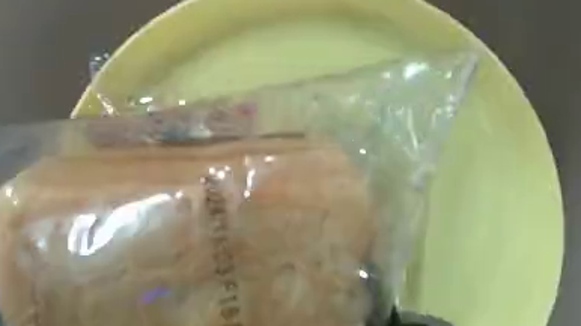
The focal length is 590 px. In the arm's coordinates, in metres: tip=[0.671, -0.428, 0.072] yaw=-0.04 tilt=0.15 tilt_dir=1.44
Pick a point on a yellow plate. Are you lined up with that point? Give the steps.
Yellow plate: at (473, 203)
Where the gripper would land: (205, 266)
Offset right in the image ≈ 0.099 m
Offset up in the image ≈ 0.003 m
Image right, in the arm's axes = (cos(yaw), sin(yaw)) = (cos(-0.04), sin(-0.04)) = (0.999, -0.040)
Image up, in the arm's axes = (-sin(yaw), cos(yaw)) = (0.040, 0.999)
Move = offset right × image right + offset up × image up = 0.099 × (0.999, -0.040) + 0.003 × (0.040, 0.999) = (0.099, -0.001) m
Target = tip + move = (0.671, -0.428) + (0.099, -0.001) = (0.770, -0.429) m
Distance to move = √(0.099² + (-0.001)²) = 0.099 m
Lined up (within 0.02 m)? 0.099 ≥ 0.02, so no
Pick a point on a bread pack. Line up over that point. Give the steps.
Bread pack: at (187, 259)
Where the gripper would land: (205, 266)
Offset right in the image ≈ -0.002 m
Offset up in the image ≈ 0.014 m
Image right, in the arm's axes = (cos(yaw), sin(yaw)) = (cos(-0.04), sin(-0.04)) = (0.999, -0.040)
Image up, in the arm's axes = (-sin(yaw), cos(yaw)) = (0.040, 0.999)
Move = offset right × image right + offset up × image up = -0.002 × (0.999, -0.040) + 0.014 × (0.040, 0.999) = (-0.001, 0.014) m
Target = tip + move = (0.671, -0.428) + (-0.001, 0.014) = (0.670, -0.414) m
Distance to move = √((-0.001)² + 0.014²) = 0.014 m
Lined up already (within 0.02 m)? 0.014 < 0.02, so yes
